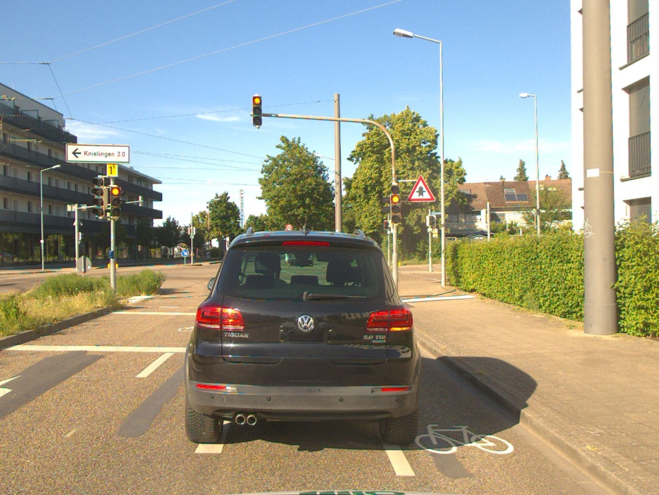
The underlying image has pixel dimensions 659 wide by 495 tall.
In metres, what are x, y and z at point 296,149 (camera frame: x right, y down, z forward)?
(-3.37, -9.53, 67.57)

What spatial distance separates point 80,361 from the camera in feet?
29.4

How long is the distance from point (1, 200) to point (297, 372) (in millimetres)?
63716

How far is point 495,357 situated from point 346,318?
16.0ft

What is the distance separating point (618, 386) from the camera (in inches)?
272

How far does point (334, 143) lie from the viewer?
51.7 m

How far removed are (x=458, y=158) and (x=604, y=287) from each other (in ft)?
136

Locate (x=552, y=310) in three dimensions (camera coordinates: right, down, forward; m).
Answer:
(4.65, 1.24, 13.96)

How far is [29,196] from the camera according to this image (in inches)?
2511

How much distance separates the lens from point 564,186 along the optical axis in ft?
246

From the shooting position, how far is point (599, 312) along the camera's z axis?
1086cm

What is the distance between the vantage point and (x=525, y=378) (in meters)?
7.47

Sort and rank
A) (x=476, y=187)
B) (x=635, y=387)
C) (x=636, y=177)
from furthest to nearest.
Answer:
1. (x=476, y=187)
2. (x=636, y=177)
3. (x=635, y=387)

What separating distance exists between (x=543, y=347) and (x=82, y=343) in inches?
278

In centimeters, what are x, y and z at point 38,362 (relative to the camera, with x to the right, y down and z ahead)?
(-383, 144, 869)

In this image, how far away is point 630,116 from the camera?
17.9 metres

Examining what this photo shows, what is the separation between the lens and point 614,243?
10.8 meters

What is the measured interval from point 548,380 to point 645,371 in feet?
4.09

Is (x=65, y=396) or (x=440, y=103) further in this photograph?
(x=440, y=103)

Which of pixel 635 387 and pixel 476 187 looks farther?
pixel 476 187

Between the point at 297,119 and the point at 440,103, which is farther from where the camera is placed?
the point at 440,103

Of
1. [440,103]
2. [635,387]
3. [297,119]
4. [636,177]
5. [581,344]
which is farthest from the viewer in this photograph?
[440,103]

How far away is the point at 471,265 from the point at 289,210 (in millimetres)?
50400
